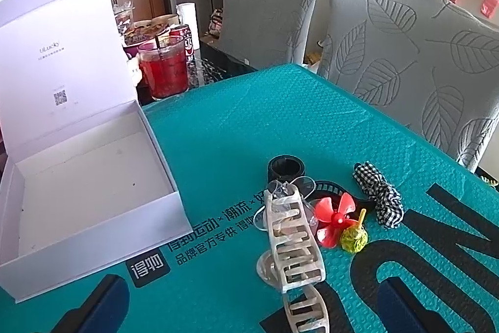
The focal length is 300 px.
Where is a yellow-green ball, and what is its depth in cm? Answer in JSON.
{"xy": [354, 240], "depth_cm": 25.6}
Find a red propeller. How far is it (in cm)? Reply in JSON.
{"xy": [332, 218], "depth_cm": 27.2}
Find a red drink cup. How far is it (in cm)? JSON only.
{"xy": [165, 68], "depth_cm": 47.3}
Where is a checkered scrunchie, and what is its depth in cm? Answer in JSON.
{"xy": [381, 194], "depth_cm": 29.0}
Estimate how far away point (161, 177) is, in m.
0.357
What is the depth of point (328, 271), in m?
0.259
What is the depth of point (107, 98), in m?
0.385
